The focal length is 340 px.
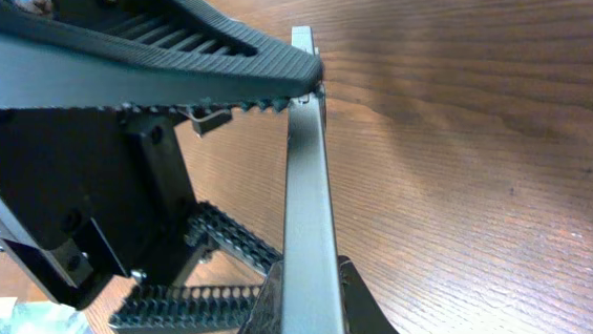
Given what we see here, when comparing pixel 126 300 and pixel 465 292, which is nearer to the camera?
pixel 126 300

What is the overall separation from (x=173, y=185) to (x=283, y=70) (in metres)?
0.097

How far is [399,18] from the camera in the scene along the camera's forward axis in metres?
0.293

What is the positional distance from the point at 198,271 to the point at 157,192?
314 mm

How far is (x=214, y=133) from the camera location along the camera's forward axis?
472 millimetres

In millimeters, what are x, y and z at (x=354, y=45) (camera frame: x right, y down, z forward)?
(55, -116, 323)

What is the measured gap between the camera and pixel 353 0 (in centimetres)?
33.7

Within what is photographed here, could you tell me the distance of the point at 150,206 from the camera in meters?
0.146

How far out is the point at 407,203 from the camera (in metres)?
0.252

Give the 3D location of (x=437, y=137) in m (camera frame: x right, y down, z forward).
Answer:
(0.103, -0.022, 0.247)

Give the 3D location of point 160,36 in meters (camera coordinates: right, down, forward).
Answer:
(-0.037, -0.035, 0.092)

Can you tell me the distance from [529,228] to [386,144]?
0.115 meters

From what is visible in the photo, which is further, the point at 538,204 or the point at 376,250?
the point at 376,250

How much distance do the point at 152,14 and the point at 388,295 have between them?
231 millimetres

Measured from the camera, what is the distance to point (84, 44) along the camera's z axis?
0.214 ft

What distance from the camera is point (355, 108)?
0.306m

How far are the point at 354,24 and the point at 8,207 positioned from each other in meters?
0.312

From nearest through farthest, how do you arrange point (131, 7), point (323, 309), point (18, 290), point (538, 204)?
point (323, 309), point (131, 7), point (538, 204), point (18, 290)

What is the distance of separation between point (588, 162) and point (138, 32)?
0.738 feet

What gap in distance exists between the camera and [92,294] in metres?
0.134

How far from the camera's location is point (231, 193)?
413 millimetres

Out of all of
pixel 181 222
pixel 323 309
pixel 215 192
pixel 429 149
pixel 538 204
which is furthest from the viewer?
pixel 215 192
